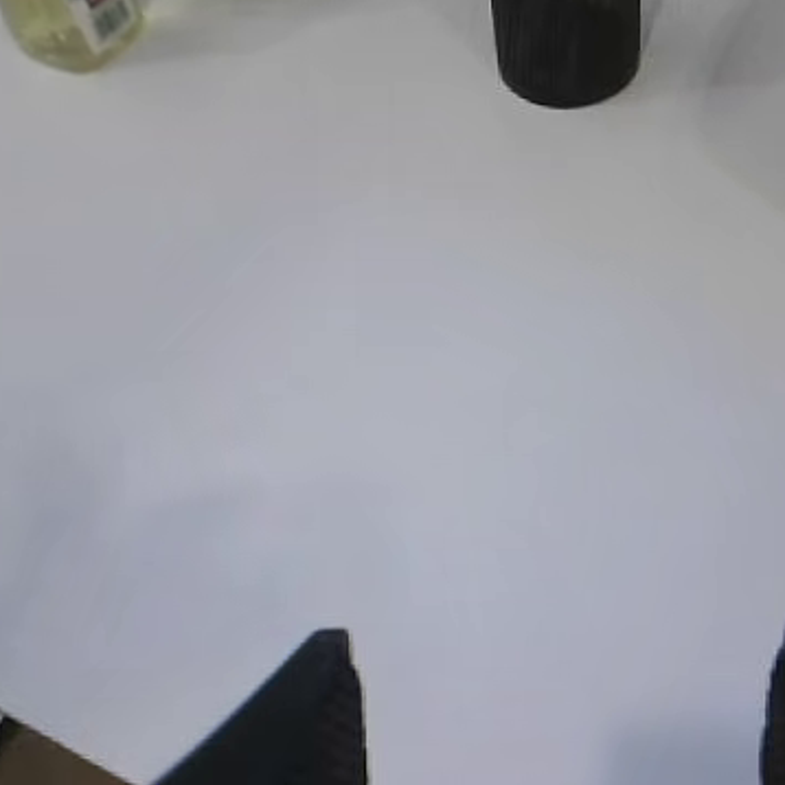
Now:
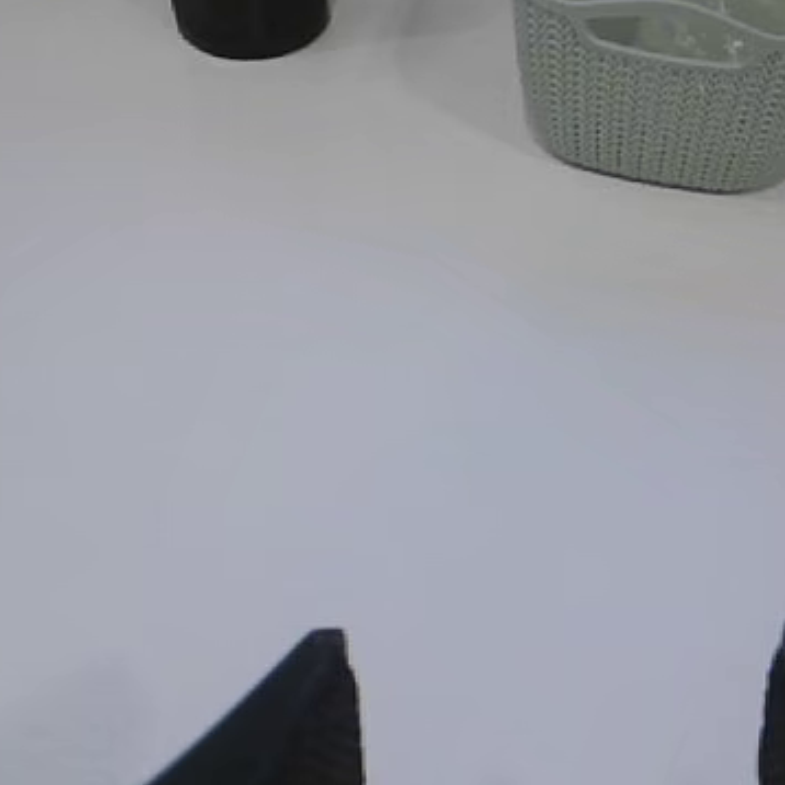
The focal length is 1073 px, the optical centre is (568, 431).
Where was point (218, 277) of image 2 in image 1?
[509, 340]
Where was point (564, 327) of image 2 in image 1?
out of view
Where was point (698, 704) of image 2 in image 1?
out of view
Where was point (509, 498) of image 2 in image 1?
[749, 612]
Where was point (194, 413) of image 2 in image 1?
[476, 477]
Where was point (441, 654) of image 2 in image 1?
[668, 760]
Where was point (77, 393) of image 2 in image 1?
[381, 443]
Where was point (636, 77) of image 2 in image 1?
out of view
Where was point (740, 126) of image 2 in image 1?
out of view
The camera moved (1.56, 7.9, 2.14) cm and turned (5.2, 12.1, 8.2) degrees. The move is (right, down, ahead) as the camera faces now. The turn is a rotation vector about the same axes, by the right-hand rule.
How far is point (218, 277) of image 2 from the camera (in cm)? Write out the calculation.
Same point in image 1: (509, 340)
Lens distortion: small
With the camera's turn undone = (509, 340) rotated by (-5.2, -12.1, -8.2) degrees = (271, 462)
Shift in y = 462 - 277 = 185 px
Pixels from centre = 462 - 431 = 31 px
Depth = (focal length * move down - pixels from centre * move ahead) / shift = (1073 * 7.9 - 31 * 2.14) / 185 = (8476.7 - 66.34) / 185 = 8410.36 / 185 = 45.5 cm
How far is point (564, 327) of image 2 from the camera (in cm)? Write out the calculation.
Same point in image 1: out of view, so can't triangulate
Depth by eye: about 45.0 cm
